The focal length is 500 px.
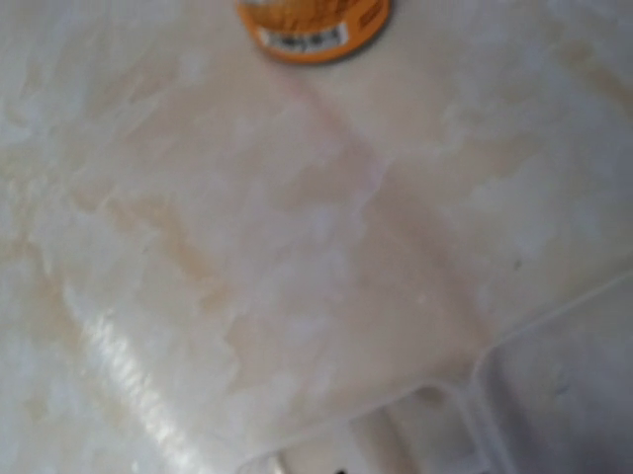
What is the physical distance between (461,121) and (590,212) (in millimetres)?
48

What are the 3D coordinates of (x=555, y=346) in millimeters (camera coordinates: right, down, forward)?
(68, 30, 131)

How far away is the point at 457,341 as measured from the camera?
0.137 meters

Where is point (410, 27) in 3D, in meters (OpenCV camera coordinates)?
(0.034, -0.071, 0.161)

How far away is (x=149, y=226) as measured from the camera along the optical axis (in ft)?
0.540

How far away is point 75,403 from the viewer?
0.513 ft

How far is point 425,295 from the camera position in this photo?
0.142m

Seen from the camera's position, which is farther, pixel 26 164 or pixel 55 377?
pixel 26 164

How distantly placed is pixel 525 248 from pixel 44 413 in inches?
6.55

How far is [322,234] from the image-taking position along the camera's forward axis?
152mm

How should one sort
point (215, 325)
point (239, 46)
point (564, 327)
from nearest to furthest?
1. point (564, 327)
2. point (215, 325)
3. point (239, 46)

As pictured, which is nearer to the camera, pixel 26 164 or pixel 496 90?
pixel 496 90

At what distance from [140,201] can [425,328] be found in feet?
0.335

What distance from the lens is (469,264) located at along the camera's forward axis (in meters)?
0.141

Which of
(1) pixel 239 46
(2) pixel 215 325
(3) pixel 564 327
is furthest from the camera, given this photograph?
(1) pixel 239 46

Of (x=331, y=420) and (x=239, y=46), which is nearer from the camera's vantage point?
(x=331, y=420)

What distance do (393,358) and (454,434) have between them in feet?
0.089

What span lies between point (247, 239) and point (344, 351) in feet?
0.149

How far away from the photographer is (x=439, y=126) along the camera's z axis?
5.97 inches

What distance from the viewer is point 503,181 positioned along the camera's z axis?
144mm

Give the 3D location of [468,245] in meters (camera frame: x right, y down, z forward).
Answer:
(0.045, 0.002, 0.142)

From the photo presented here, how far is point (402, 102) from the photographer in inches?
6.15

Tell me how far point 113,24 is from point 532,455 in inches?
8.45
